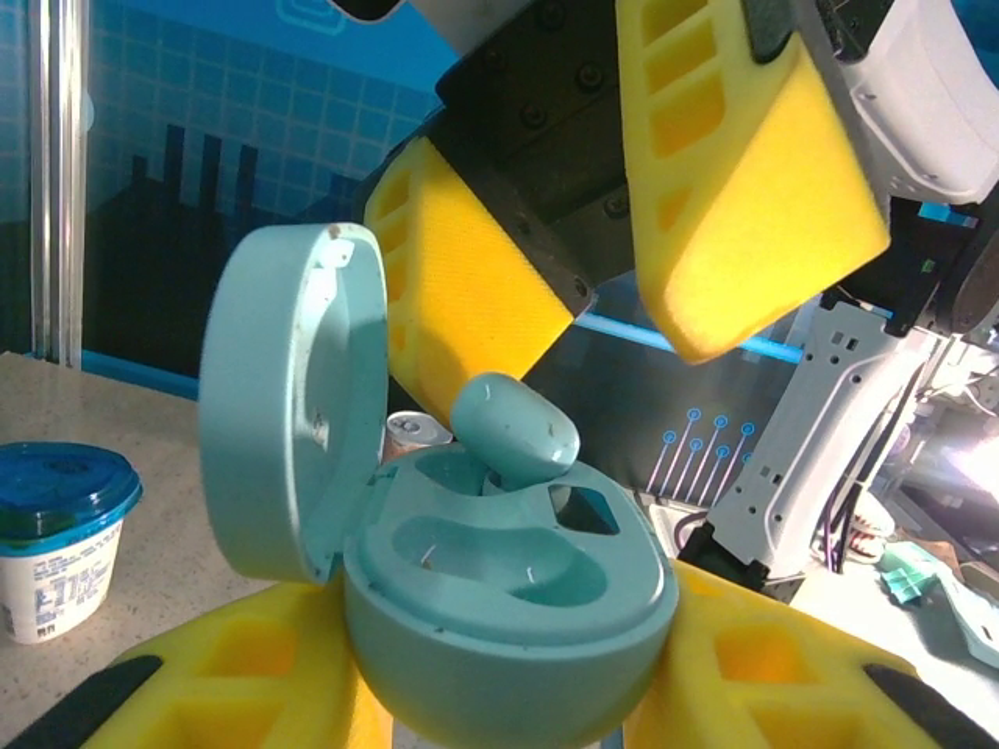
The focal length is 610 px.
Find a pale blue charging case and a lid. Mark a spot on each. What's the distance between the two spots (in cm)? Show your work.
Pale blue charging case: pixel (470, 628), depth ~ 5.6 cm
Lid: pixel (292, 398), depth ~ 5.6 cm
Offset across the image ~ 2.7 cm
Depth offset = 5.6 - 5.6 = 0.0 cm
Distance = sqrt(offset across the image**2 + depth offset**2) = sqrt(2.7**2 + 0.0**2) = 2.7 cm
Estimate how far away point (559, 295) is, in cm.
15.5
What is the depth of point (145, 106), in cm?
67.6
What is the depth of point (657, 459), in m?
0.793
